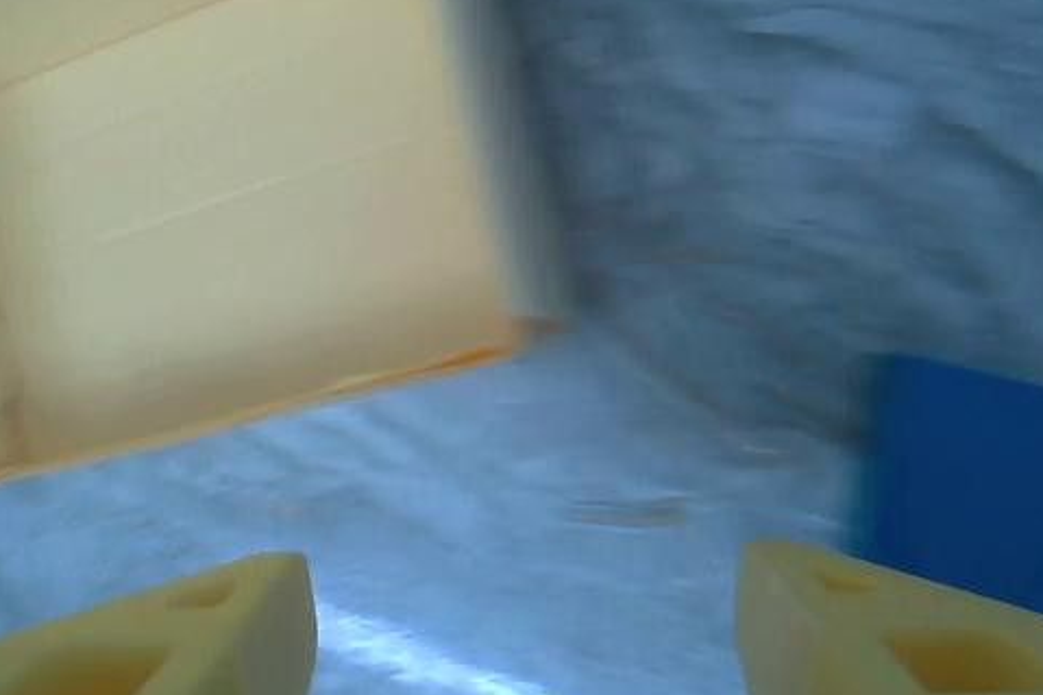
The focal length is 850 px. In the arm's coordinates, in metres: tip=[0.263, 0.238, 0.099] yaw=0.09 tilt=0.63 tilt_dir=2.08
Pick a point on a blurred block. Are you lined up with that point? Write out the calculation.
Blurred block: pixel (987, 482)
Where the gripper would land if lowered vertically: (643, 486)
Gap right in the image ≈ 0.058 m
Gap up in the image ≈ 0.005 m
Image right, in the arm's axes = (cos(yaw), sin(yaw)) = (cos(0.09), sin(0.09)) = (0.996, 0.090)
Image up, in the arm's axes = (-sin(yaw), cos(yaw)) = (-0.090, 0.996)
Move = gap right × image right + gap up × image up = 0.058 × (0.996, 0.090) + 0.005 × (-0.090, 0.996) = (0.057, 0.010) m
Goal = tip + move = (0.263, 0.238) + (0.057, 0.010) = (0.320, 0.248) m
Length of the move = √(0.057² + 0.010²) = 0.058 m
Lined up (within 0.02 m)? 0.058 ≥ 0.02, so no
